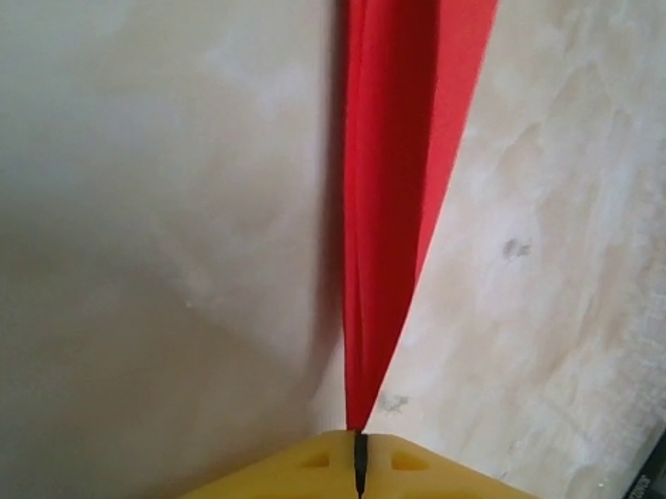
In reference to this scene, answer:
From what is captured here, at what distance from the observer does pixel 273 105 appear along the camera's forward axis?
0.074 metres

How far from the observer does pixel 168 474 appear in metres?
0.076

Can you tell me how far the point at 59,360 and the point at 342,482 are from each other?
38 mm

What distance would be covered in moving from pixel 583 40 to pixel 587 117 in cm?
2.3

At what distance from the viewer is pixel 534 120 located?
12.9cm

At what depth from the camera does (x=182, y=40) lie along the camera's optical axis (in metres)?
0.063

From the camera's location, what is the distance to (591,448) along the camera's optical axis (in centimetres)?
24.5

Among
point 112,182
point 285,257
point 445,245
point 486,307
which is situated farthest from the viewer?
point 486,307

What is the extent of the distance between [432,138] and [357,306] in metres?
0.029

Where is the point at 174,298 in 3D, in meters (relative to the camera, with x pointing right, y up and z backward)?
(-0.020, -0.006, -0.070)

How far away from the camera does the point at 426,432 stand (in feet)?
0.416

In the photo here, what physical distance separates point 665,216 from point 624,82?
0.341 feet

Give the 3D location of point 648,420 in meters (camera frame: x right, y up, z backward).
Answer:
(0.199, -0.108, -0.336)

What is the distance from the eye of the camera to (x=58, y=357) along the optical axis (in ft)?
0.202

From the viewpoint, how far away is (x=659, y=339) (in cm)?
29.9

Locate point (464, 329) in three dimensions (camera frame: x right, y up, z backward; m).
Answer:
(0.031, -0.019, -0.128)

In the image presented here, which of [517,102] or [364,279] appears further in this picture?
[517,102]

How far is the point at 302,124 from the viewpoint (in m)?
0.079

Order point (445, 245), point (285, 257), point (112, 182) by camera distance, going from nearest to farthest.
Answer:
point (112, 182), point (285, 257), point (445, 245)

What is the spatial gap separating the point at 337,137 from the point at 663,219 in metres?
0.215

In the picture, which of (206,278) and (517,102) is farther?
(517,102)

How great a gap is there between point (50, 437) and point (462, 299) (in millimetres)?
87
